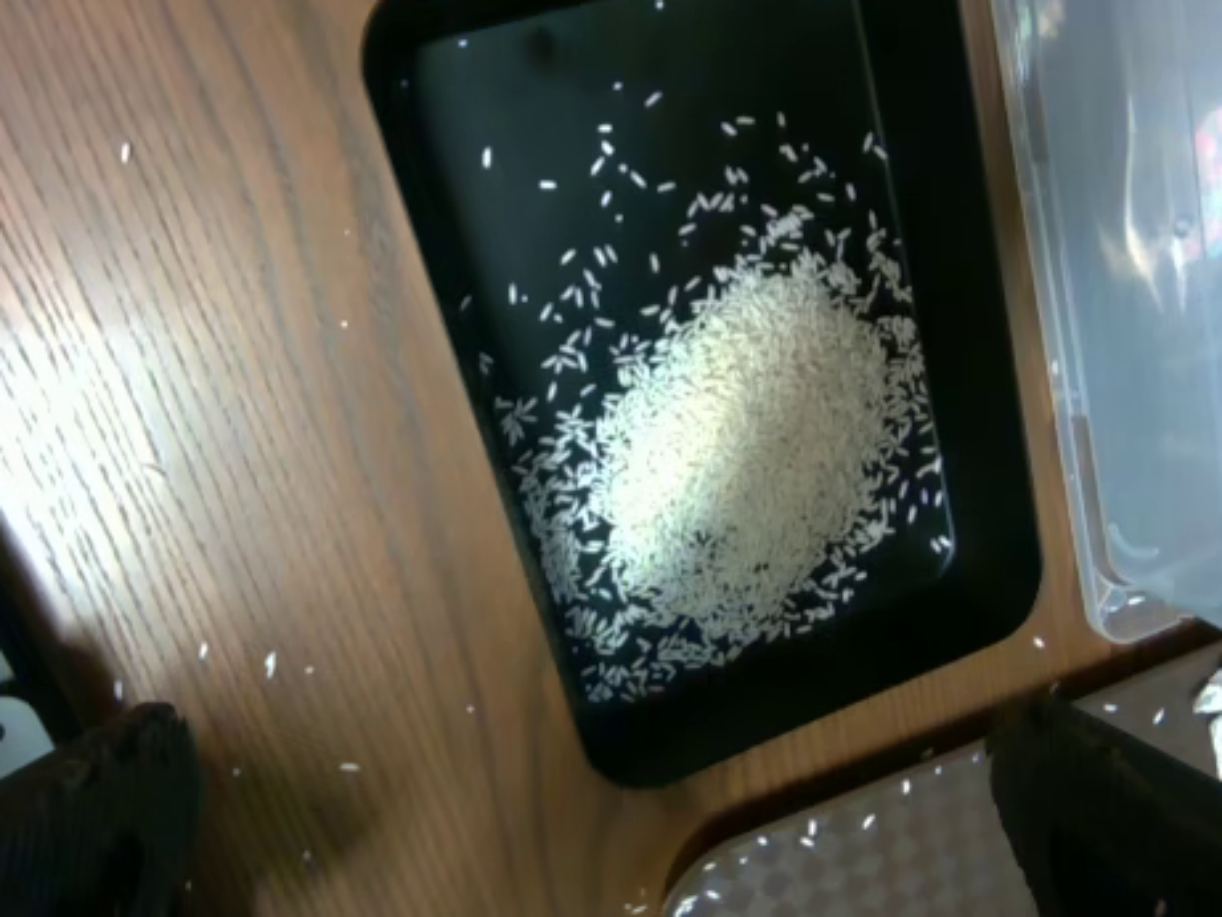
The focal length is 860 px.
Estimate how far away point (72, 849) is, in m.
0.07
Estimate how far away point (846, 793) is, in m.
0.38
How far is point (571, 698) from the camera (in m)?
0.33
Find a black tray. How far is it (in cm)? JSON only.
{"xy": [507, 43], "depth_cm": 27.8}
